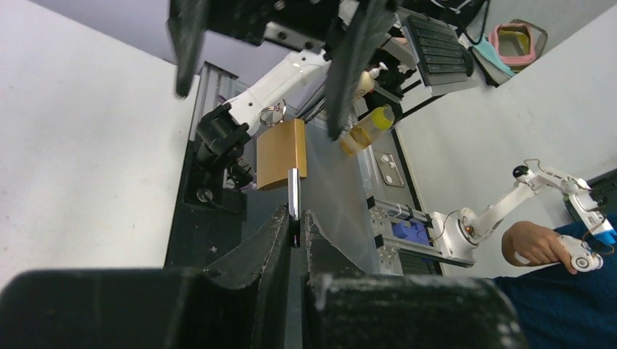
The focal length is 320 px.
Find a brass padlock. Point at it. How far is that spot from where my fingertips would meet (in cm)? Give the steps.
Where the fingertips would meet: pixel (295, 214), depth ≈ 14.9 cm
Brass padlock: pixel (281, 142), depth ≈ 16.4 cm
Ahead = object depth - fingertip depth = 16.4 - 14.9 = 1.5 cm
Right of the fingertips ≈ -0.8 cm
Down from the fingertips ≈ -3.6 cm
Total distance = sqrt(ahead^2 + right^2 + down^2) = sqrt(1.5^2 + (-0.8)^2 + (-3.6)^2) = 4.0 cm
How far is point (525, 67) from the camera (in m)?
2.16
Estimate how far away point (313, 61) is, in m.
0.54
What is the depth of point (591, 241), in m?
0.75
